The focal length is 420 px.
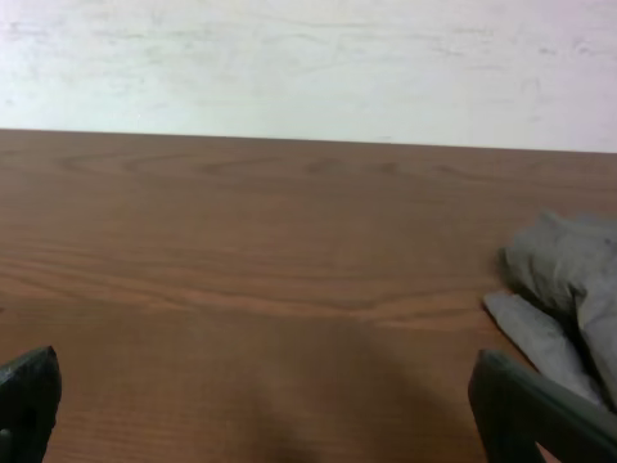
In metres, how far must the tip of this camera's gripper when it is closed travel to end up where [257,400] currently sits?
0.191

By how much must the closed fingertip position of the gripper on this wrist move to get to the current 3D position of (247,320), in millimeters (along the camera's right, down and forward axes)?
(-37, 35, 228)

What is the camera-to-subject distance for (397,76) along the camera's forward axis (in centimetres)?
55.6

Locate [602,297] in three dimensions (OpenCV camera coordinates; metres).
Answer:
(0.183, 0.042, 0.281)

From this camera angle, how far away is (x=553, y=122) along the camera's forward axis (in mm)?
587

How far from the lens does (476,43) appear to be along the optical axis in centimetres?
53.2

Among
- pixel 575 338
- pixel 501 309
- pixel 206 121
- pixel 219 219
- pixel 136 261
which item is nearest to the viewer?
pixel 575 338

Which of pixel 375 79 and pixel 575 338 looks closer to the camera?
pixel 575 338

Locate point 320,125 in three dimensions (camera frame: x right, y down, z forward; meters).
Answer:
(0.016, -0.151, 0.596)

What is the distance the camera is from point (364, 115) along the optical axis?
0.587 m

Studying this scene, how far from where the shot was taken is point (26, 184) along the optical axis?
47.3cm

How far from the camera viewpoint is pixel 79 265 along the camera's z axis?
36.1 cm

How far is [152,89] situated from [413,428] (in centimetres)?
52.9

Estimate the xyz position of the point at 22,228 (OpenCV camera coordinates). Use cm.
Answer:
(-29.6, -0.3, 40.1)

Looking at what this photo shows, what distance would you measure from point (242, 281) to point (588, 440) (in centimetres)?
30.8

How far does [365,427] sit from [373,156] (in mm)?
392

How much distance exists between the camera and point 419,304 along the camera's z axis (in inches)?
13.81

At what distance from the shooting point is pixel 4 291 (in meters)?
0.328

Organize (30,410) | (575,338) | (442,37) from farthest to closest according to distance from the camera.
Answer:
(442,37), (575,338), (30,410)

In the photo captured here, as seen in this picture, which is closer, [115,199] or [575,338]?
[575,338]

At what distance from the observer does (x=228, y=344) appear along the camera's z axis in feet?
0.994

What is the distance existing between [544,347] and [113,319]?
314mm

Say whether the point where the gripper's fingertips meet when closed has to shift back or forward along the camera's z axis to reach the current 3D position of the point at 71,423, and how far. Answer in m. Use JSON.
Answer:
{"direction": "forward", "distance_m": 0.148}

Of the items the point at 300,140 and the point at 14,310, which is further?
the point at 300,140

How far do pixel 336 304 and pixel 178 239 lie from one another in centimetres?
16.9

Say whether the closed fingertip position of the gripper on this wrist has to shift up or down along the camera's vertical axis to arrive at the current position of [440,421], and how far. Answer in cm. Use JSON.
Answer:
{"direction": "down", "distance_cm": 8.3}

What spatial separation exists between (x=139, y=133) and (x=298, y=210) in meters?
0.315
